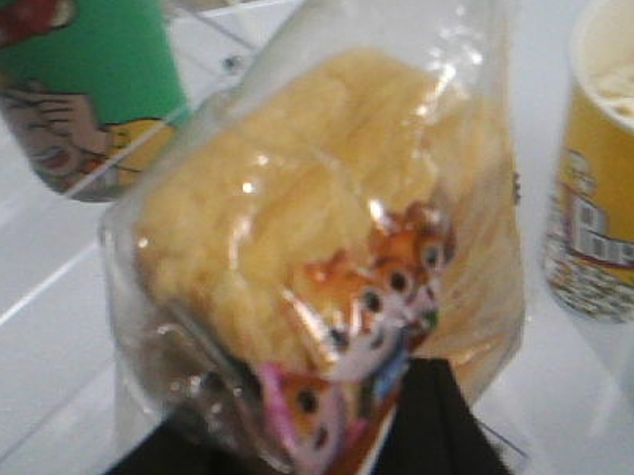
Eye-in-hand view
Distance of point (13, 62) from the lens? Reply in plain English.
23.8 cm from the camera.
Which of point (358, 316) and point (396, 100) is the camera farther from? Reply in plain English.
Point (396, 100) is further away.
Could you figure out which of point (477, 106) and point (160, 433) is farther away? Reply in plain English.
That would be point (477, 106).
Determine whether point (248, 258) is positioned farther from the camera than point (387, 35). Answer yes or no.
No.
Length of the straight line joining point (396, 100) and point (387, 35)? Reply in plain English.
Just about 6.6 cm.
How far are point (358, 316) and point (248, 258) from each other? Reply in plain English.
Just about 1.6 cm.
